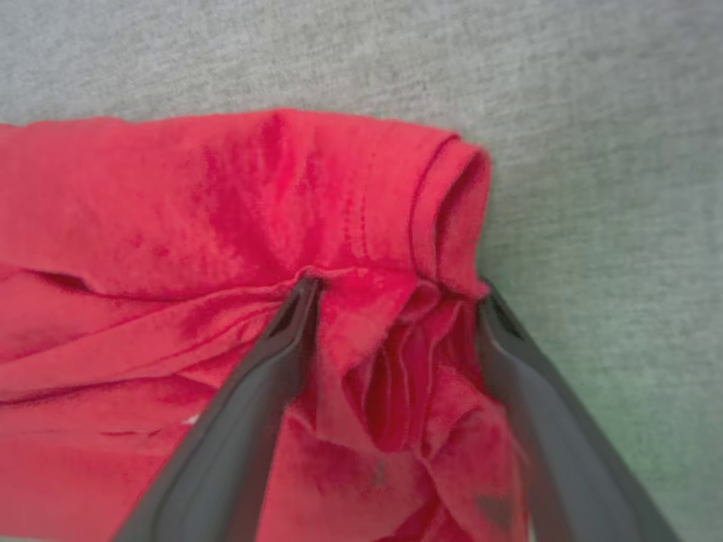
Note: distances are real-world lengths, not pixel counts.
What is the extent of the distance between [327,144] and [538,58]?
0.169ft

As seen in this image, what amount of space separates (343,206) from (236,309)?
0.043 meters

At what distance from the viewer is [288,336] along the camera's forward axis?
85mm

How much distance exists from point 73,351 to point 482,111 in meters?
0.130

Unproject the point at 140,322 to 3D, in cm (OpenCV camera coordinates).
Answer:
(-6.2, 1.5, 10.7)

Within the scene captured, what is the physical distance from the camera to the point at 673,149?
0.243 feet

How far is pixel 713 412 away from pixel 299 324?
4.05 inches

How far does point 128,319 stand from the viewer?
110 mm

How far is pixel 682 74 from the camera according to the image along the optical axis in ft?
0.235

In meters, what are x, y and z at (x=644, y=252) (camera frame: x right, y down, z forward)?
(0.065, -0.004, 0.079)

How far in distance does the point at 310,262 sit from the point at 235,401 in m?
0.040

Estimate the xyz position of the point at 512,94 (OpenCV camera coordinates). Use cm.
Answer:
(3.4, -4.0, 8.1)

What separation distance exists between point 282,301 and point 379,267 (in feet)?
0.098

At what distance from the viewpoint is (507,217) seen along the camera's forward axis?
86mm

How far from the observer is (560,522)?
0.056 m

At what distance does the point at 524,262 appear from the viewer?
8.7cm

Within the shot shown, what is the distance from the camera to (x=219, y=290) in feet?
0.341

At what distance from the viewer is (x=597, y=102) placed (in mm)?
77
